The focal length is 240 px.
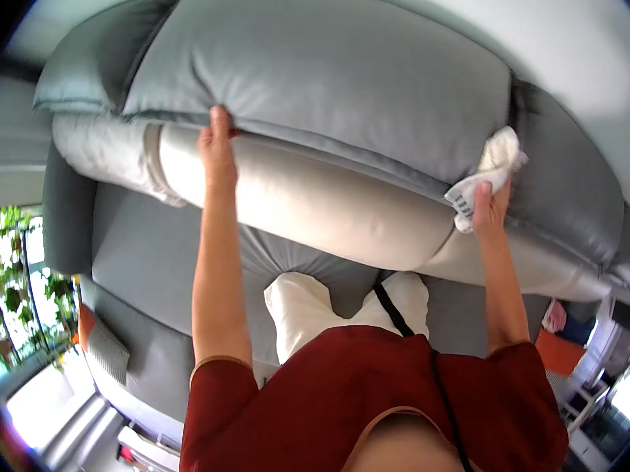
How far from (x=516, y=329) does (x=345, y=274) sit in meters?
0.537

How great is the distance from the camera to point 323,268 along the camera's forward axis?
769mm

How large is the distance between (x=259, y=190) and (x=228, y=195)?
11.7 centimetres

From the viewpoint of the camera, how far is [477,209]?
10.30 inches

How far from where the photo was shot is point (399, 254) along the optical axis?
0.494 metres

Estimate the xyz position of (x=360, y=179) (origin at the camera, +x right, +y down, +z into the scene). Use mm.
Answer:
(74, -91, 382)

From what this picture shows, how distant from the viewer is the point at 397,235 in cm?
44.8

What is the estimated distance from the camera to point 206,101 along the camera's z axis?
26.1 cm

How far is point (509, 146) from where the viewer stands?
200 millimetres

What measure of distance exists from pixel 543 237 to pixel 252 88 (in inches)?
21.60

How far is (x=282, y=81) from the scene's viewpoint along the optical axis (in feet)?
0.740

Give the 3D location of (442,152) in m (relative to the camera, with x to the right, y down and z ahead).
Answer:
(0.147, -0.097, 0.241)

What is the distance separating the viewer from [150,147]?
40.0 centimetres

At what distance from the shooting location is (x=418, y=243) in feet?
1.520

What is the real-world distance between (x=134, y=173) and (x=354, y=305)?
757mm

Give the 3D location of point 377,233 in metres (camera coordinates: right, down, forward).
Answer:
(0.117, -0.004, 0.448)

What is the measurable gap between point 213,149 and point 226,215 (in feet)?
0.302
